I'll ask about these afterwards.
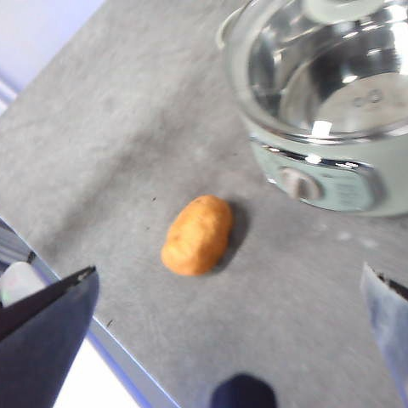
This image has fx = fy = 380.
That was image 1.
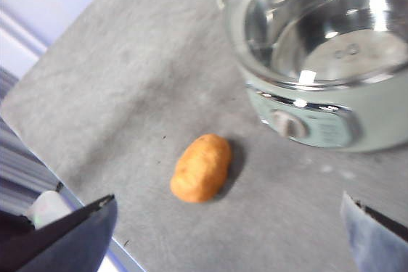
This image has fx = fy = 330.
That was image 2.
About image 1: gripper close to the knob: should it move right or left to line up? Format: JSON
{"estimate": "right"}
